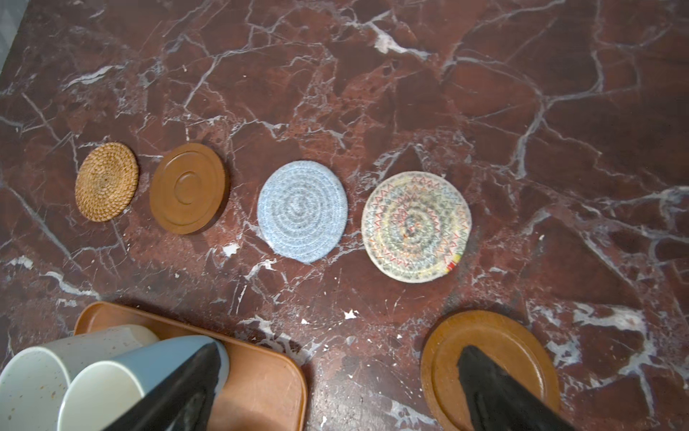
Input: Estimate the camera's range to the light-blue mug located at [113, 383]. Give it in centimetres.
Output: 19.8 cm
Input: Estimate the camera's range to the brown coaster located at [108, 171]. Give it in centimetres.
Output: 34.2 cm
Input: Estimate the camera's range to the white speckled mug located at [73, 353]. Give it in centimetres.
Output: 20.8 cm
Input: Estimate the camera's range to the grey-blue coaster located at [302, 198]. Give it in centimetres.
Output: 27.4 cm
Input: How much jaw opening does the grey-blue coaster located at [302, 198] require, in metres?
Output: 0.107 m
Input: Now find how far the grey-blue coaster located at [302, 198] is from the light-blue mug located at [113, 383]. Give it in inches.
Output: 8.6 in
